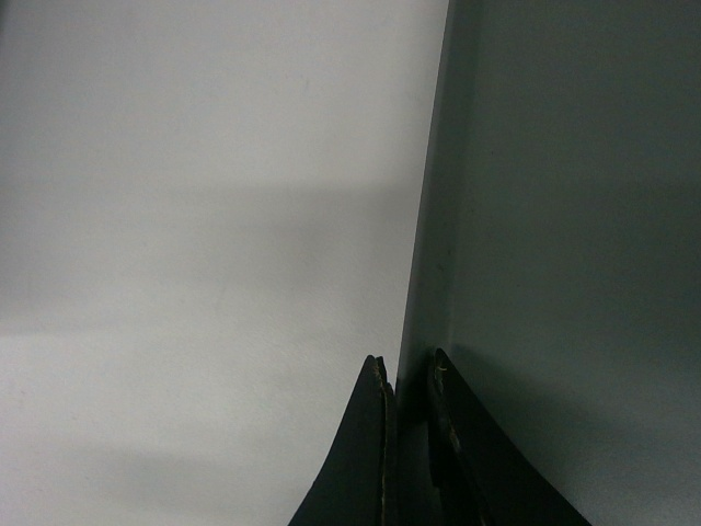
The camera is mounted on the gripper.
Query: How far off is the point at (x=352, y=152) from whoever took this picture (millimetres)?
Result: 136 millimetres
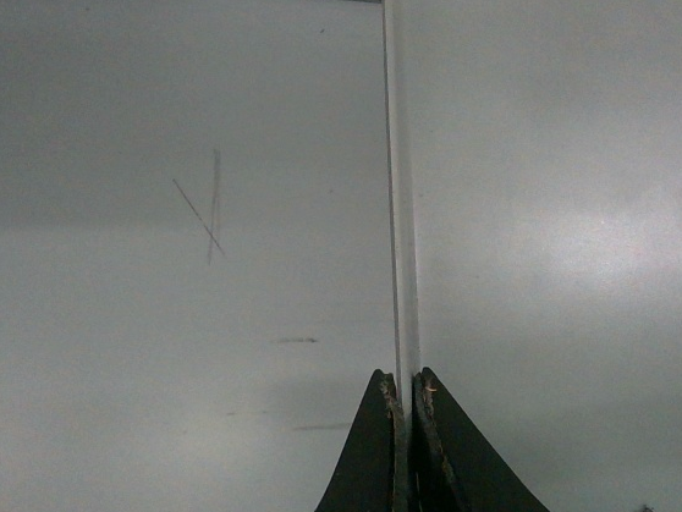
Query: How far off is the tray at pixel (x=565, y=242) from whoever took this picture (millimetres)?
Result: 117 millimetres
